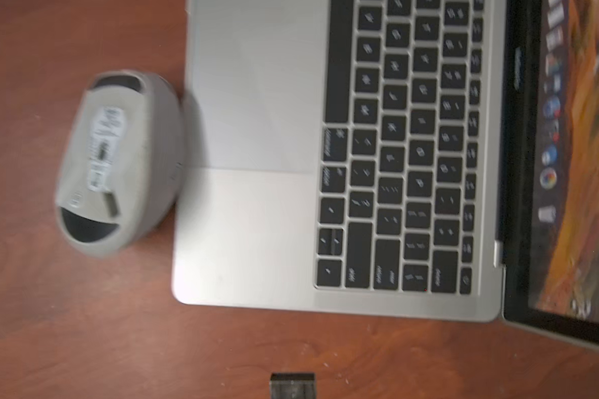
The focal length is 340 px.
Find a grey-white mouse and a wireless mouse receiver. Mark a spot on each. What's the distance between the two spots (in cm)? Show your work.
Grey-white mouse: at (120, 163), depth ≈ 18.8 cm
Wireless mouse receiver: at (291, 395), depth ≈ 8.6 cm
Gap across the image ≈ 12.3 cm
Depth gap = 18.8 − 8.6 = 10.2 cm
Distance = √(gap across the image² + depth gap²) = √(12.3² + 10.2²) = 16.0 cm
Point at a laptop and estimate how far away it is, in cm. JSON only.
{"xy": [248, 236], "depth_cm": 22.5}
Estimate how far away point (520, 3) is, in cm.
21.2
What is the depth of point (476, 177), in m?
0.218
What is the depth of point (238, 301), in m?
0.226
